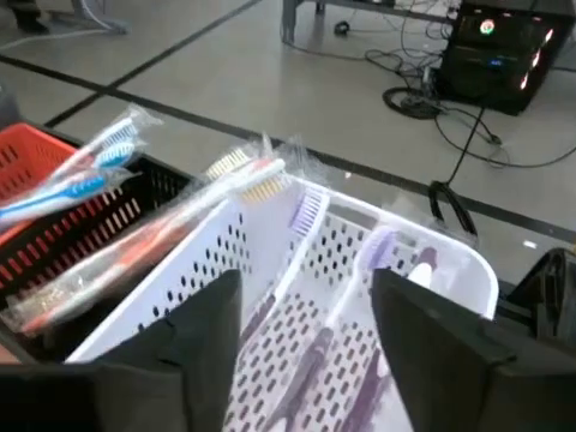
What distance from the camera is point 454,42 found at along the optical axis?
6.689 ft

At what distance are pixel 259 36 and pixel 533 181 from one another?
1918 millimetres

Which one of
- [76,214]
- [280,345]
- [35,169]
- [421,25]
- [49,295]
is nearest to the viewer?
[280,345]

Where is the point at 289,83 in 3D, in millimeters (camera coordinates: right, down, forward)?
(7, -759, 2230)

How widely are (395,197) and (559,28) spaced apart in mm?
1147

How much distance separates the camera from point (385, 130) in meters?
1.927

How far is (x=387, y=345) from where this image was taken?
0.315ft

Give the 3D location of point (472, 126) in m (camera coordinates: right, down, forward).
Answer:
(0.911, -0.443, 1.970)

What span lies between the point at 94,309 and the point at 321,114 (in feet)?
6.117

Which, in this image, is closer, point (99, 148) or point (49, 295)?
point (49, 295)

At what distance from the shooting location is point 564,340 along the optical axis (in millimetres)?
244

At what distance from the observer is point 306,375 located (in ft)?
0.659

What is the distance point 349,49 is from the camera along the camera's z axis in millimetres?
2565

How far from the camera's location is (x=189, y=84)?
2183 mm

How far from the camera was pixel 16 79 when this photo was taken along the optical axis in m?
2.172

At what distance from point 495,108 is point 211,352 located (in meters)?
2.405

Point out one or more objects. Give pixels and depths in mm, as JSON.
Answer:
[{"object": "white bin", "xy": [447, 270], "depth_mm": 209}]

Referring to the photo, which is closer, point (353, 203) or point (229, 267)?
point (353, 203)
